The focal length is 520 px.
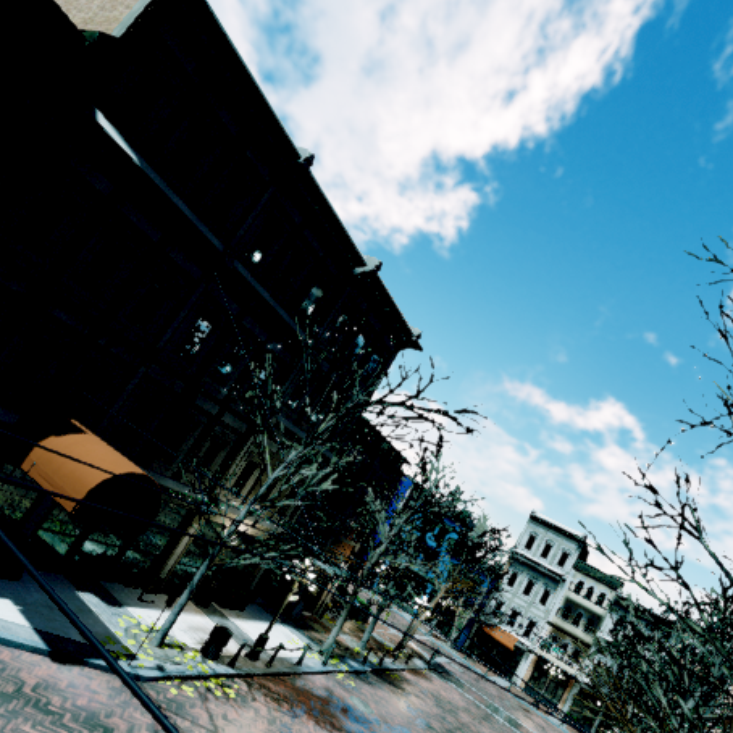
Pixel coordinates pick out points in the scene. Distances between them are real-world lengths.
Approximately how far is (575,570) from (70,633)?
42481 mm

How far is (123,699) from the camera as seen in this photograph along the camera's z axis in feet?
35.6

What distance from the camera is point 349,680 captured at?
790 inches

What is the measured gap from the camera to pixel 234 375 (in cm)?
1796

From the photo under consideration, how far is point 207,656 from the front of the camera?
47.7 feet

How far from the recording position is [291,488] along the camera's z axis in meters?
21.7

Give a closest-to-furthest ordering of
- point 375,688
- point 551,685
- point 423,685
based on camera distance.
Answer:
point 375,688
point 423,685
point 551,685

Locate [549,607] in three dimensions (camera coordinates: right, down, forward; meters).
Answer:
(16.21, 21.42, 42.84)

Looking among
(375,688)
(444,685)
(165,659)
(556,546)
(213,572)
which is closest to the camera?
(165,659)

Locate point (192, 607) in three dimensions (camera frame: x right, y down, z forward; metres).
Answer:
(-6.20, 8.75, 18.11)

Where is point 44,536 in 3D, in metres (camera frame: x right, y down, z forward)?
(-8.89, 4.80, 14.38)

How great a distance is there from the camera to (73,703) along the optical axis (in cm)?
990

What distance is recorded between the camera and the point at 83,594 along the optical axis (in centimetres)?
1445

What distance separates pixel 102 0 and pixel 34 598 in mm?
15098

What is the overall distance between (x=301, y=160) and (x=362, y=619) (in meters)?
26.9

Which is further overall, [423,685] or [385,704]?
[423,685]

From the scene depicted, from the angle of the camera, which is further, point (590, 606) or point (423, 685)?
point (590, 606)

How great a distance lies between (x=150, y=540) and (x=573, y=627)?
38.8 metres

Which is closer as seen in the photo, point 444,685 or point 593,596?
point 444,685

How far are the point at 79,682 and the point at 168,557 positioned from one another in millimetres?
6725

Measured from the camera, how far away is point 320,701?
16407 mm

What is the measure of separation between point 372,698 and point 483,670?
84.4ft

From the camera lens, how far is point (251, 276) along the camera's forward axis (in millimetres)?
16921
